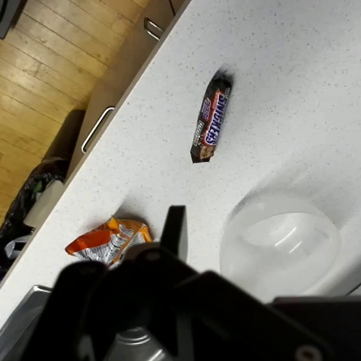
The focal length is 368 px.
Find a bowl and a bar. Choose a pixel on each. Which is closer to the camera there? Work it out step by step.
Bowl: pixel (281, 245), depth ≈ 67.3 cm
Bar: pixel (212, 118), depth ≈ 48.4 cm
Compare the depths: 48.4 < 67.3
Answer: bar
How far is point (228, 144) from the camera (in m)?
0.543
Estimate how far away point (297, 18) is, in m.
0.457
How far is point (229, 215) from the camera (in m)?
0.621
